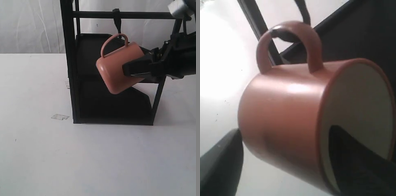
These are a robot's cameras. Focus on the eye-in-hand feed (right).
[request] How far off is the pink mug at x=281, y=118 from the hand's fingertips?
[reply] 1.8cm
